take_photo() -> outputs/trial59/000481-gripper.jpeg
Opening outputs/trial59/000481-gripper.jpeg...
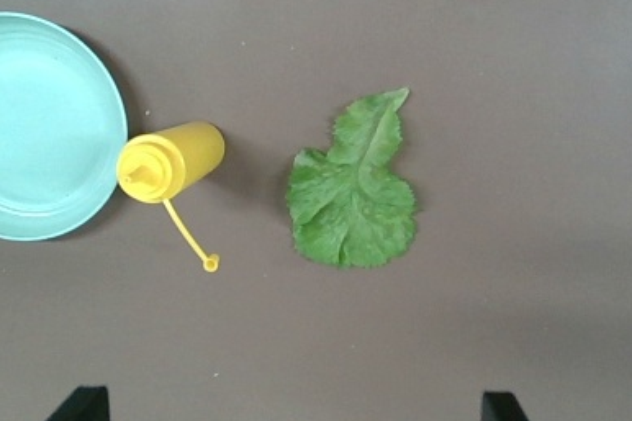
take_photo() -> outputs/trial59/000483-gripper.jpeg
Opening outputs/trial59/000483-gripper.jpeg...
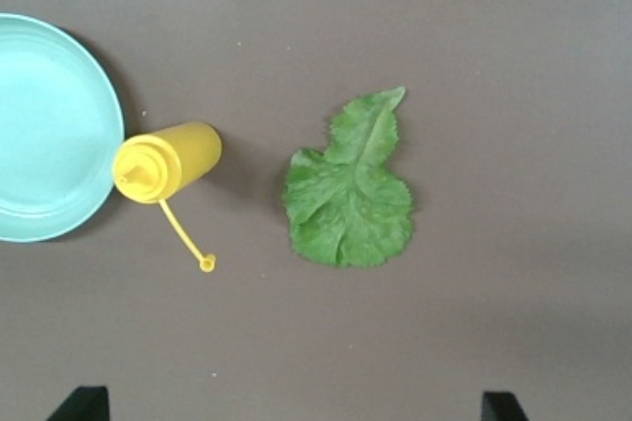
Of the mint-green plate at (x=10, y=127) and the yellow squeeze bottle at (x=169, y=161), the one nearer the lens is the yellow squeeze bottle.
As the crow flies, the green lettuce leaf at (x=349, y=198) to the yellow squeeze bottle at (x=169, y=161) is 0.188 m.
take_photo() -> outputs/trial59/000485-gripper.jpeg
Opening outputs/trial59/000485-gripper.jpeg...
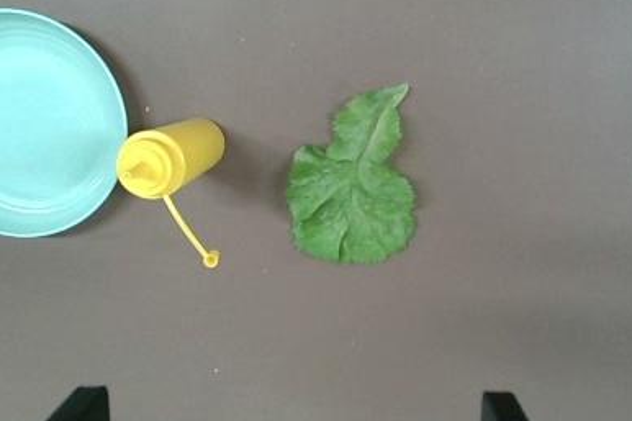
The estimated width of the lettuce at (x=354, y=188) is 0.097 m.
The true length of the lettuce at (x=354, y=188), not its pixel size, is 0.145 m.
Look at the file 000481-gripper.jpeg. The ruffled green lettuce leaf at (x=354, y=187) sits 0.561 m from the camera.
